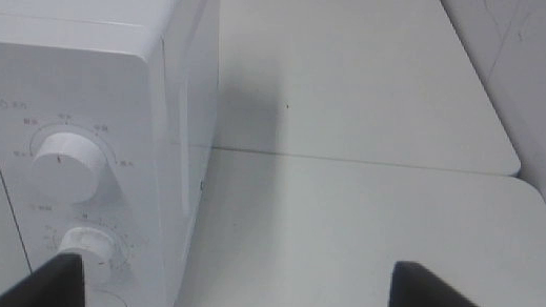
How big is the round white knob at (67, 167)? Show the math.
Physical span ≈ 3.5 cm
Opposite edges: (37, 152), (98, 183)
Span in pixels = √((98 - 37)² + (183 - 152)²) = 68 px
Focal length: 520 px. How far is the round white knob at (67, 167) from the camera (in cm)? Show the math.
Depth = focal length · physical span / span in pixels = 520 · 3.5 / 68 = 26.8 cm
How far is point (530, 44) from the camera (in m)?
0.599
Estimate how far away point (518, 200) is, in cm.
54.0
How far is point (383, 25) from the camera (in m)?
0.828
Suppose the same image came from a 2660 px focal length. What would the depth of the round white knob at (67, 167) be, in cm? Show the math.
Depth = focal length · physical span / span in pixels = 2660 · 3.5 / 68 = 136.9 cm
